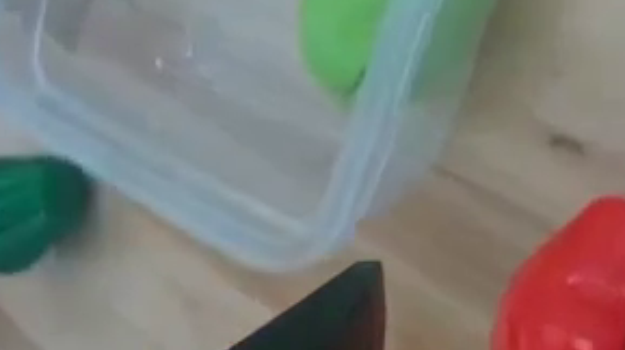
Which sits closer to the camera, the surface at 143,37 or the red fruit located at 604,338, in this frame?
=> red fruit located at 604,338
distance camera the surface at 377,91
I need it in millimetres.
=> 156
